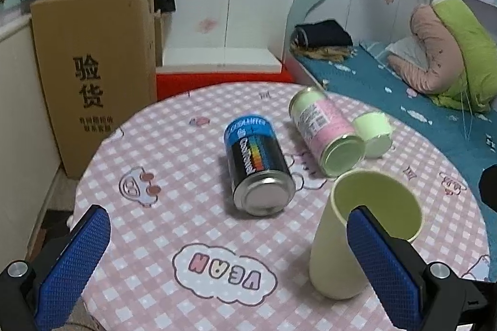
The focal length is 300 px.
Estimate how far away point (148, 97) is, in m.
1.151
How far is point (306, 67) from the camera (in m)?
1.552
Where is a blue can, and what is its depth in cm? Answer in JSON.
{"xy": [258, 171], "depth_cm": 28.6}
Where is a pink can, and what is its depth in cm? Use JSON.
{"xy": [325, 130], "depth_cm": 36.4}
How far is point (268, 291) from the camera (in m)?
0.239
